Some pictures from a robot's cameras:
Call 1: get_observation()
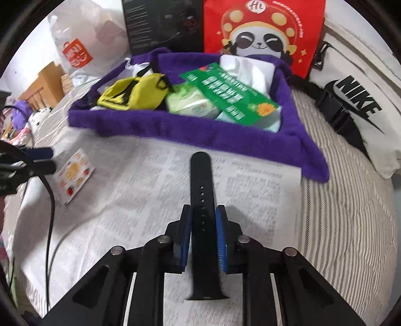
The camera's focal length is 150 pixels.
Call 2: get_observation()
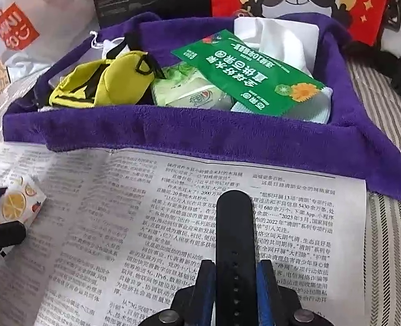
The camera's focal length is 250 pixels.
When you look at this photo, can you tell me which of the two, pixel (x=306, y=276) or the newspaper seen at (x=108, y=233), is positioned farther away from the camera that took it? the newspaper seen at (x=108, y=233)
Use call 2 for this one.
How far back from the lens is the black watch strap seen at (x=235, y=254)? 118 millimeters
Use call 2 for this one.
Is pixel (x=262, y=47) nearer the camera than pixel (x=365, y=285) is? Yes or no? no
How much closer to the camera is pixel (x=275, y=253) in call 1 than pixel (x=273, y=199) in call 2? 67 millimeters
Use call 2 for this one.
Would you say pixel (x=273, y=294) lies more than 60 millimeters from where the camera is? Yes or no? yes
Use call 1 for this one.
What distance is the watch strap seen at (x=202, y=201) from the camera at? 127 millimeters
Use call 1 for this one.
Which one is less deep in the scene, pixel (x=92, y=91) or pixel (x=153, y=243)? pixel (x=153, y=243)
